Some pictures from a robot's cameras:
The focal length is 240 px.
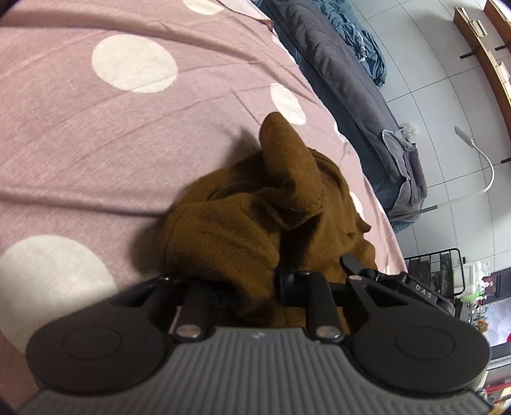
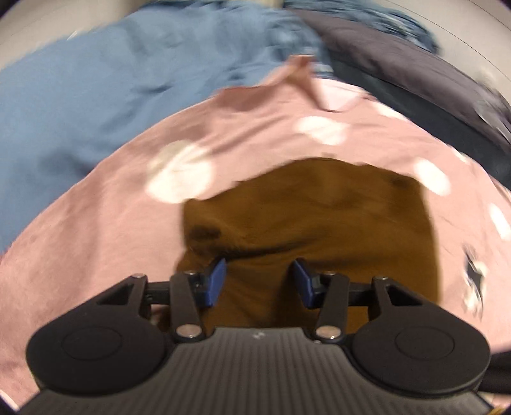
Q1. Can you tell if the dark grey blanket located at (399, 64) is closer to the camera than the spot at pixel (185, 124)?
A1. No.

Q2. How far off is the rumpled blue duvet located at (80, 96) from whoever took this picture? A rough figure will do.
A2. That's 21 centimetres.

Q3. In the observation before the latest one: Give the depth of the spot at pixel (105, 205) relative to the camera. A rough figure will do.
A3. Its depth is about 11 centimetres.

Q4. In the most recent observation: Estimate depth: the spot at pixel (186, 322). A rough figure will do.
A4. I'd estimate 6 centimetres.

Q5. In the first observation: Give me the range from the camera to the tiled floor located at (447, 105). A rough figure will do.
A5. The depth is 102 centimetres.

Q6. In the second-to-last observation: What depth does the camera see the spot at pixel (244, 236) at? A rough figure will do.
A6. It's about 10 centimetres away.

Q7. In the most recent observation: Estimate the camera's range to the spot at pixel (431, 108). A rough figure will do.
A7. It's about 63 centimetres away.

